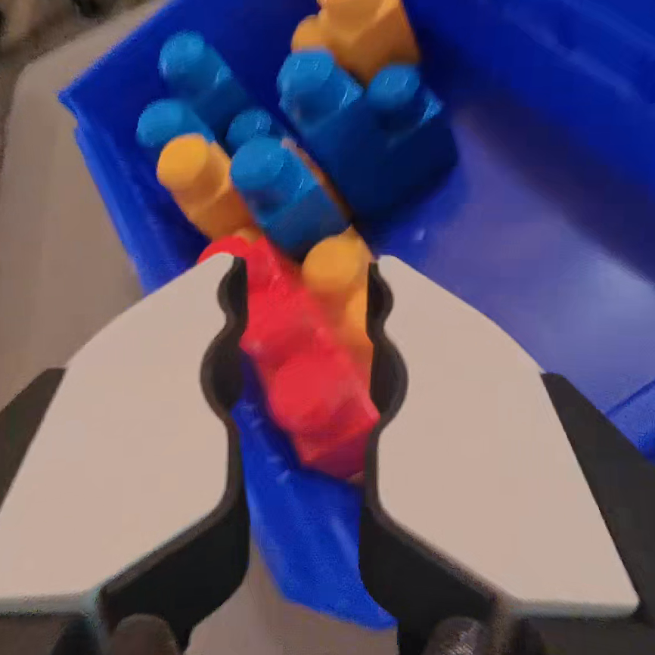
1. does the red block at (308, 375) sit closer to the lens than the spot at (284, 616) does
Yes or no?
Yes.
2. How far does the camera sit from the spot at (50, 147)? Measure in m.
Approximately 0.482 metres.
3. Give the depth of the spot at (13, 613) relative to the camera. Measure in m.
Approximately 0.061 metres.
